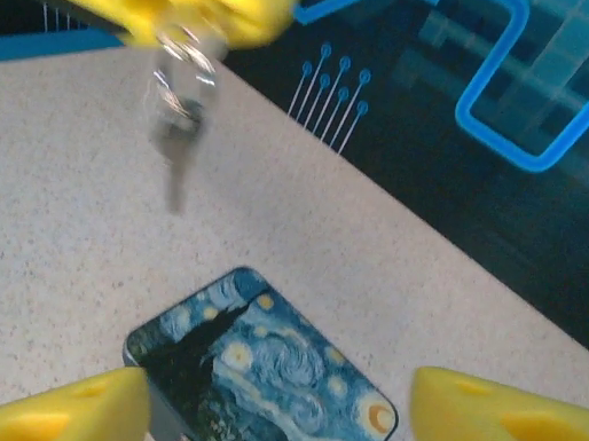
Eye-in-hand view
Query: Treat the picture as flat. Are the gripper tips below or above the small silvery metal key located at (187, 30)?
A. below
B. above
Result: A
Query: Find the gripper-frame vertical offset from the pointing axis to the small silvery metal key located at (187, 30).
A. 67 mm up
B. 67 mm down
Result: A
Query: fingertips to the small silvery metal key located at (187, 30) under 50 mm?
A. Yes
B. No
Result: B
